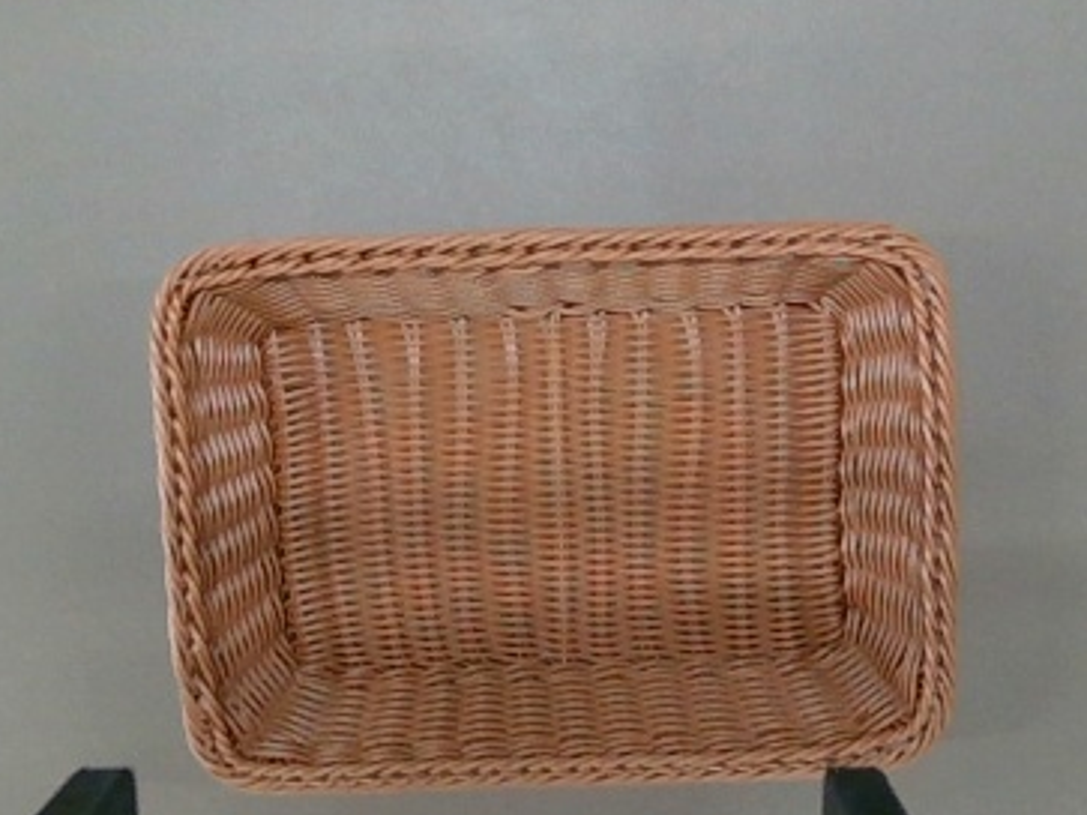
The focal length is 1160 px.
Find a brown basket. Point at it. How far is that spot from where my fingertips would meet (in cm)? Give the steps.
Where the fingertips would meet: pixel (484, 793), depth ≈ 16.4 cm
Brown basket: pixel (531, 504), depth ≈ 55.9 cm
Ahead = object depth - fingertip depth = 55.9 - 16.4 = 39.5 cm
Right of the fingertips ≈ -0.2 cm
Down from the fingertips ≈ 1.0 cm
Total distance = sqrt(ahead^2 + right^2 + down^2) = sqrt(39.5^2 + (-0.2)^2 + 1.0^2) = 39.5 cm
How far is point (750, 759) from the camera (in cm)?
50.7
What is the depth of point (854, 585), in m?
0.552
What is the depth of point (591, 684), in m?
0.552
